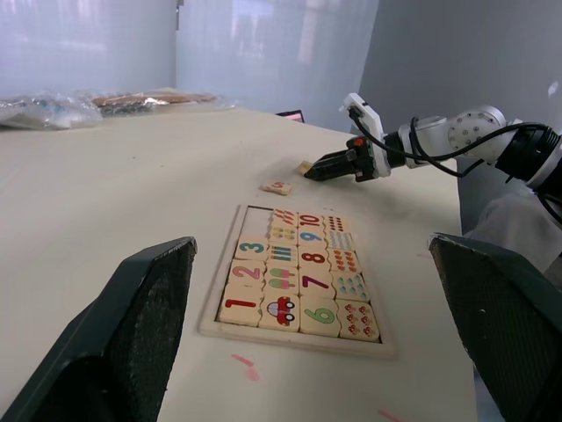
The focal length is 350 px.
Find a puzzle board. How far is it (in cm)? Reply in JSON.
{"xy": [291, 286], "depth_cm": 27.0}
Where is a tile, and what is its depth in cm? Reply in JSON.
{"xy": [319, 311], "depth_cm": 24.8}
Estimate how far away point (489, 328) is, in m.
0.074
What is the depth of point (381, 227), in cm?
39.8
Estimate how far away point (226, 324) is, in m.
0.224
